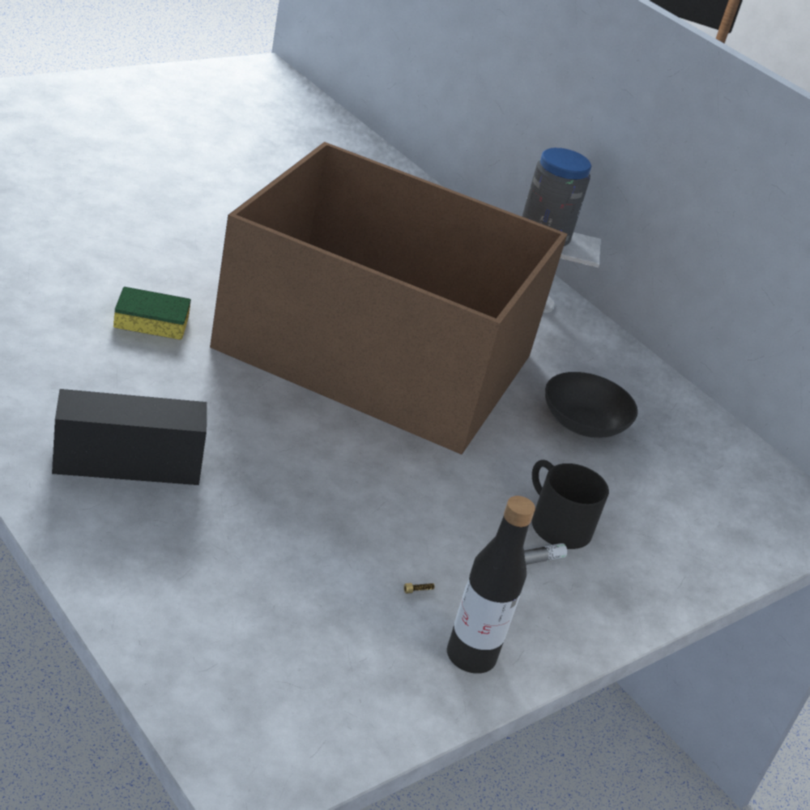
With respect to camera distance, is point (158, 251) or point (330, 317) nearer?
point (330, 317)

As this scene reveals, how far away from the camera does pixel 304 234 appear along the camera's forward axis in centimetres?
208.3

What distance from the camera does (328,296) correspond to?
1.793 m

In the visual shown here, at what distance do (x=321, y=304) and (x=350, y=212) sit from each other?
12.06 inches

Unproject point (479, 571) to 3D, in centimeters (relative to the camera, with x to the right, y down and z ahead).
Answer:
(8.1, 18.1, 144.3)

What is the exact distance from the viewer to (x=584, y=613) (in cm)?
163.1

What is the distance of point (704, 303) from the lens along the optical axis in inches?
80.53

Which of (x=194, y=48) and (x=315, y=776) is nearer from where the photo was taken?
(x=315, y=776)

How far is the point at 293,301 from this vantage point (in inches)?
71.67

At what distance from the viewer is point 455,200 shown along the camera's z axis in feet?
6.496

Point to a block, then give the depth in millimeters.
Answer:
(129,437), 1620 millimeters

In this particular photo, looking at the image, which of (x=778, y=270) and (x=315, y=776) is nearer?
(x=315, y=776)

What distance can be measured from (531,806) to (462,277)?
2.825 feet

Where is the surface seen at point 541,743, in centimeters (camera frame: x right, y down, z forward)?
(23.2, 57.7, 226.2)

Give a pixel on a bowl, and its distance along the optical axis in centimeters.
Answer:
(590, 404), 198.7 centimeters

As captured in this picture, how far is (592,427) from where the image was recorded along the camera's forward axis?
188.1 centimetres

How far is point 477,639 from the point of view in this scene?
1.484 metres

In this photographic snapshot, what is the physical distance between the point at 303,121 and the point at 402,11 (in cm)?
29.0

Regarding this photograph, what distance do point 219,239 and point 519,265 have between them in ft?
1.667
